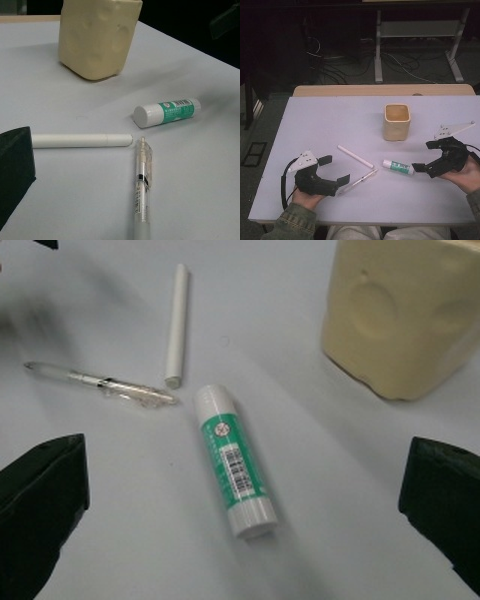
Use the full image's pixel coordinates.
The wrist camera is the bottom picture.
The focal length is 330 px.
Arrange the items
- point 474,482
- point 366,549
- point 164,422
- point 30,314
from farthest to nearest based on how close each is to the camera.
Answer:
1. point 30,314
2. point 164,422
3. point 366,549
4. point 474,482

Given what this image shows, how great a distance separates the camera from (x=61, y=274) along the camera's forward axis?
346 mm

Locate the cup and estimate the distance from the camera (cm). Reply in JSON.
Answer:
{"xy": [416, 308], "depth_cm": 16.6}

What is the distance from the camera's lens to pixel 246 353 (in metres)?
0.26

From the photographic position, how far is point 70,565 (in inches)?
7.29

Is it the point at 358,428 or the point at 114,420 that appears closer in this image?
the point at 358,428

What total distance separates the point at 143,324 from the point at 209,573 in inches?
8.53

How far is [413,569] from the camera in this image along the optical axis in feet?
0.57

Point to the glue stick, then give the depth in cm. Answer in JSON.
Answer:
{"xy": [237, 461], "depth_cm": 18.5}

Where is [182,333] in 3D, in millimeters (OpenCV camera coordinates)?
(-49, -73, 273)

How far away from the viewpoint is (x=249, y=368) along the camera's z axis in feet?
0.82

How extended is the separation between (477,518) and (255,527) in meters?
0.11

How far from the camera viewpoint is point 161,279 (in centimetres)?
32.3

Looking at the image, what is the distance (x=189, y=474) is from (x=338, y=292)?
144 mm

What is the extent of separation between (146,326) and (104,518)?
17.3cm

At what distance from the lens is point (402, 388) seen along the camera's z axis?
20.9cm

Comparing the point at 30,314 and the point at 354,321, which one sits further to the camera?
the point at 30,314

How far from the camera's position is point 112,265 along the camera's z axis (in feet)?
1.13

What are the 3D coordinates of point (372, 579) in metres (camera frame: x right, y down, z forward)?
(0.067, 0.081, 0.171)
